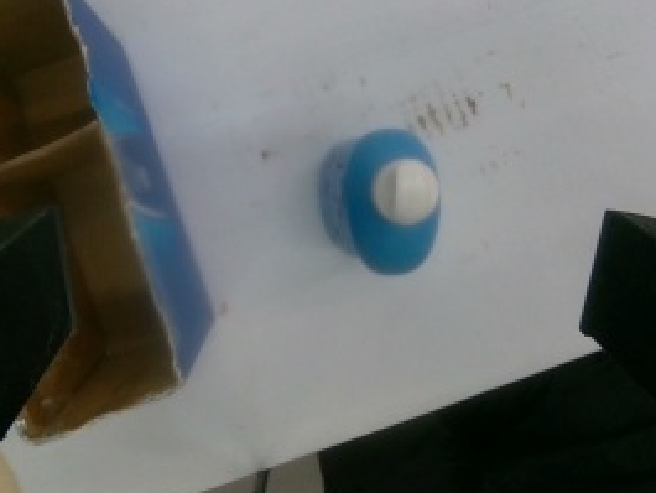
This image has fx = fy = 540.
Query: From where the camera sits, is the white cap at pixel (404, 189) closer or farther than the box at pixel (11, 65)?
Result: closer
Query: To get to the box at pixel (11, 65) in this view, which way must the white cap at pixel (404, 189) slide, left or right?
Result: left
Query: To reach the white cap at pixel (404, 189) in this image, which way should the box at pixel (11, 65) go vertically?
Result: down
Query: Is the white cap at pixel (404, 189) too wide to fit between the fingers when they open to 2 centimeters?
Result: yes
